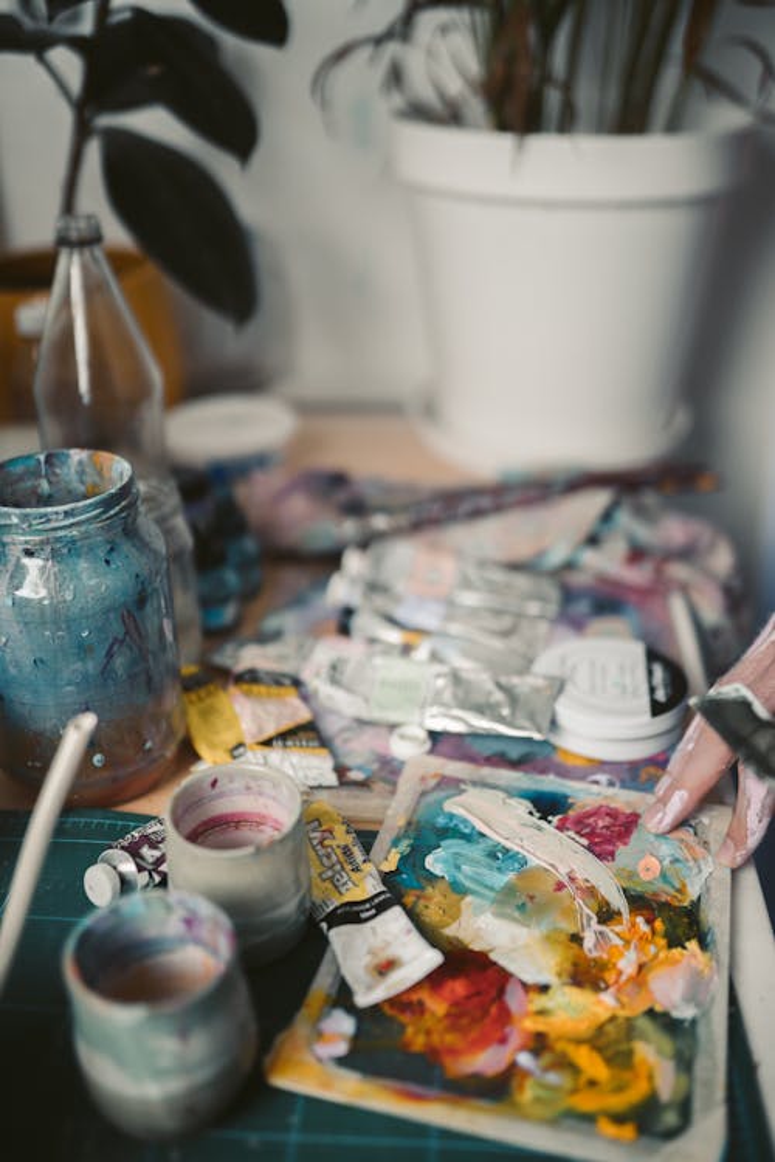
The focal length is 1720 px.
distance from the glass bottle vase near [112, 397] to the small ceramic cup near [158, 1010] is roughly 38.8cm
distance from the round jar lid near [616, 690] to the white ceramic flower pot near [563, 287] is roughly 25.7cm
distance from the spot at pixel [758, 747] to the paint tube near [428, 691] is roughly 16.4cm
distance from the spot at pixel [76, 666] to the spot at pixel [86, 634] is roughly 1.4cm
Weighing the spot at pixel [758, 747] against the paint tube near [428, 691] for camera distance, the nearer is the spot at pixel [758, 747].
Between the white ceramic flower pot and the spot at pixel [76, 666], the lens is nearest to the spot at pixel [76, 666].
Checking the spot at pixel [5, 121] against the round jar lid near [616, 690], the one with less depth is the round jar lid near [616, 690].
